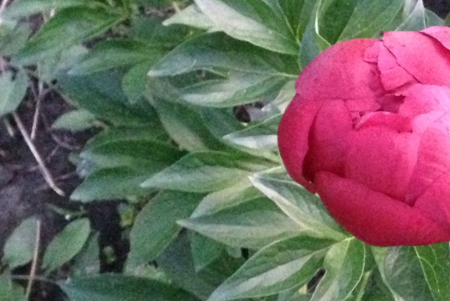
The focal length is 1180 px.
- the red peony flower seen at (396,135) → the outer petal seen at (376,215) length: 3.1 centimetres
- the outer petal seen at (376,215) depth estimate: 43.7 centimetres
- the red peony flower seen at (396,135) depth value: 43.2 centimetres
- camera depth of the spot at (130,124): 63.4 centimetres
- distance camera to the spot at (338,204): 44.3 centimetres
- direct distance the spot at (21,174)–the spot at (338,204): 48.7 centimetres
